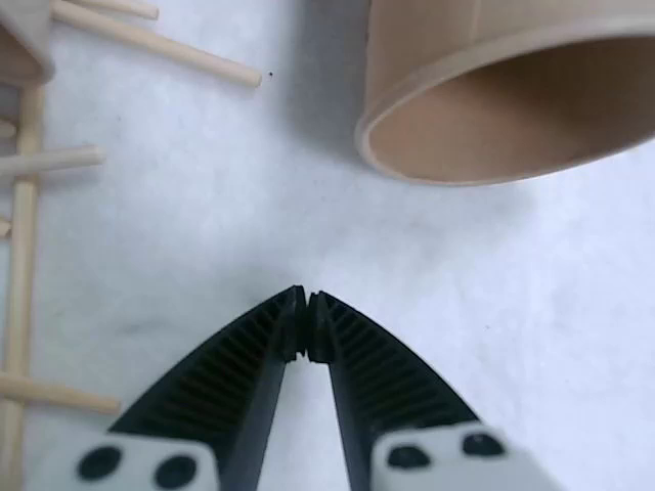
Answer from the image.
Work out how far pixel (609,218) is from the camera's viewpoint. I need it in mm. 142 mm.
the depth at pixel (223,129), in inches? 5.4 in.
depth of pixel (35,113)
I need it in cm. 13.2 cm.
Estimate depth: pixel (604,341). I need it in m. 0.140 m.
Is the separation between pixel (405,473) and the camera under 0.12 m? Yes.
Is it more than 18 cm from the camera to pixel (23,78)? No.
